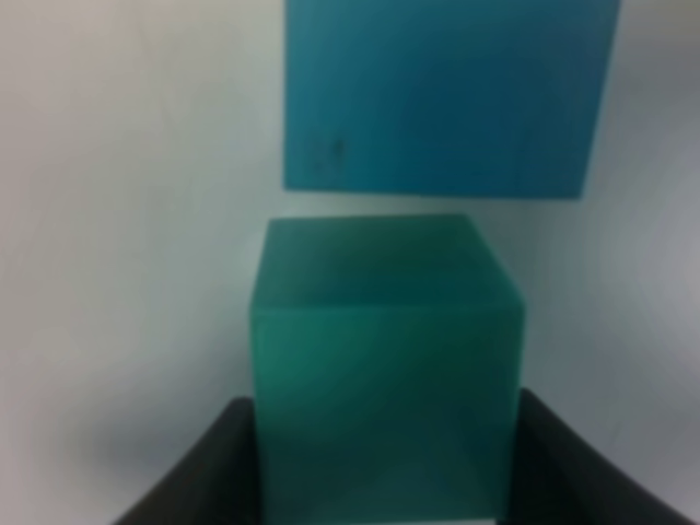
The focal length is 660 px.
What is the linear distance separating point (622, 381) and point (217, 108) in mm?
104

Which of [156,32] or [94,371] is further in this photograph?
[94,371]

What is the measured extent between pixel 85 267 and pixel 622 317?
0.110 meters

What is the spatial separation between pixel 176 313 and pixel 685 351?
0.358 feet

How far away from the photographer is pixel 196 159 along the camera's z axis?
0.122 metres

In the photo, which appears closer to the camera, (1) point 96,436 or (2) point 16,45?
(2) point 16,45

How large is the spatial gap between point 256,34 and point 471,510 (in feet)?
0.302

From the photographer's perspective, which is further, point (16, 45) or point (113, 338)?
point (113, 338)

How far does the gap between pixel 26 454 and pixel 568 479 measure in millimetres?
109

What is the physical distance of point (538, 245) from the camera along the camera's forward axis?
0.443ft

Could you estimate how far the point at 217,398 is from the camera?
0.462 feet

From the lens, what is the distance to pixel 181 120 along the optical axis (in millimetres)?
119

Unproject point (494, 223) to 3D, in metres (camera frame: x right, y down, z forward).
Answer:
(0.028, -0.008, 0.133)

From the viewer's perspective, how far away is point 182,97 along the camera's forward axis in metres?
0.118

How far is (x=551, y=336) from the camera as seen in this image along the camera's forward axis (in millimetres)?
143

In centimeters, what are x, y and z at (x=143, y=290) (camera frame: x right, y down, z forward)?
(-4.1, 0.5, 13.1)

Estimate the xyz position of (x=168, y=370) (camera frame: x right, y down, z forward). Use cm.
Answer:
(-3.8, 2.2, 13.7)

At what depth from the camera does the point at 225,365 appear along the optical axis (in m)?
0.138

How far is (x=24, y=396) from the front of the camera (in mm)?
136

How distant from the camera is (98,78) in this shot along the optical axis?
11.6 cm
